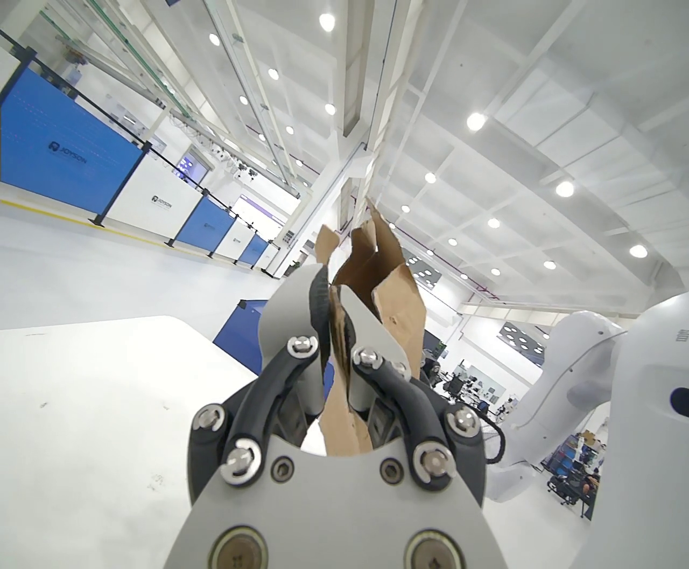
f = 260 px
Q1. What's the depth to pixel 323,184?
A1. 544 cm

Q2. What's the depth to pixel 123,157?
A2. 266 cm

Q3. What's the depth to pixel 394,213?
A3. 708 cm

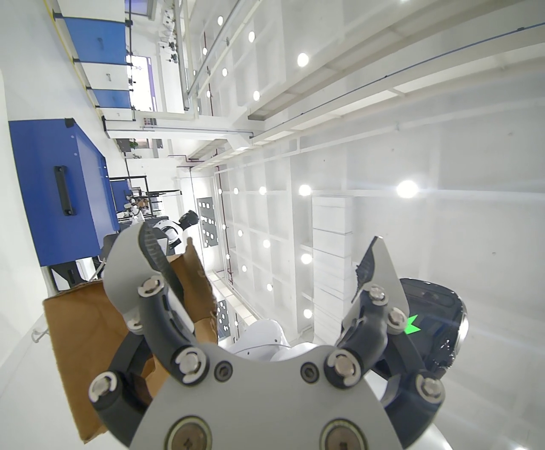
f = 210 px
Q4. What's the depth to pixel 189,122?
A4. 564 cm

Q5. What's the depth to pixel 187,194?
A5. 698 cm

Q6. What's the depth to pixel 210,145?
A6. 706 cm

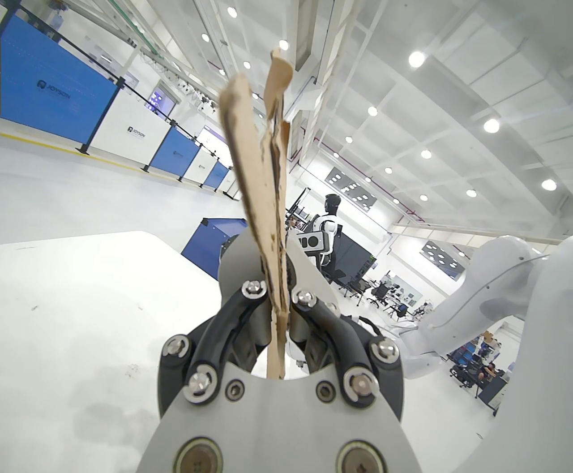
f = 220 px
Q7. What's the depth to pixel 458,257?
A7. 591 cm

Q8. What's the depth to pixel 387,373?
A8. 7 cm

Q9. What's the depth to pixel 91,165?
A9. 260 cm

